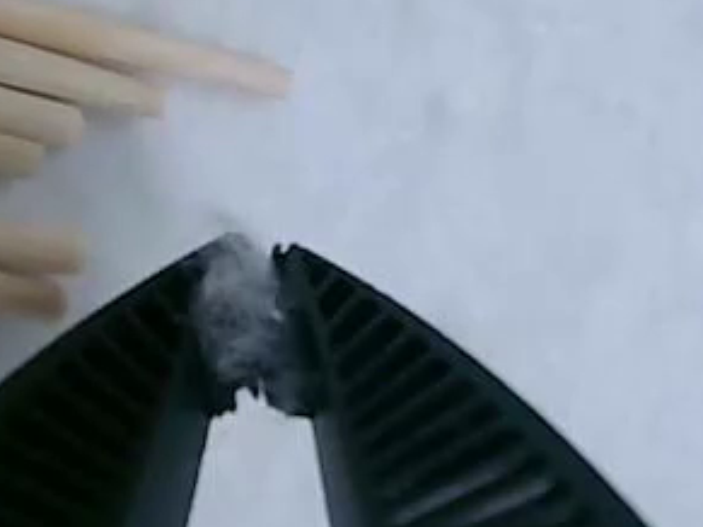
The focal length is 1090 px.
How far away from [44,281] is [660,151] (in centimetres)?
9.6

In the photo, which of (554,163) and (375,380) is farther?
(554,163)

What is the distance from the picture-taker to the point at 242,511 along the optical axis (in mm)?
149

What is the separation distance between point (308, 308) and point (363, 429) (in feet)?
0.07

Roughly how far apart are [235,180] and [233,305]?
0.03 m

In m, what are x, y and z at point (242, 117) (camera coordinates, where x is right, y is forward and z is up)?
(-0.015, 0.148, 0.020)

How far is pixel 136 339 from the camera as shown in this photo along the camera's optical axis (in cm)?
11.6

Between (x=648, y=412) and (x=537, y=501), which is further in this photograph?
(x=648, y=412)

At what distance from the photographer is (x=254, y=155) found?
148mm

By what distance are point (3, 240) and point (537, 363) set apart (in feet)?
0.26

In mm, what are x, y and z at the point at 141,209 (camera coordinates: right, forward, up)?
(-28, 143, 7)

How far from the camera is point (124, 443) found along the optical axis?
10.2 centimetres

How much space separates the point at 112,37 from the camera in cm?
13.8

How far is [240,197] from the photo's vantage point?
0.484ft

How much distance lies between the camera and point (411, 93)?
0.16 metres

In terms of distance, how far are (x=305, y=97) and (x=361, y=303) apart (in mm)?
41

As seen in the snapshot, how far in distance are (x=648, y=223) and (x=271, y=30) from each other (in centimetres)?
6.7

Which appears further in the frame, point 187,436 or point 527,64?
point 527,64

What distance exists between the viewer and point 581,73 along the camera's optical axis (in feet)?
0.55

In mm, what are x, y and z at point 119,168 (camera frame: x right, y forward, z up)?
(-30, 142, 12)

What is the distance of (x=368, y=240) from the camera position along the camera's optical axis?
155mm
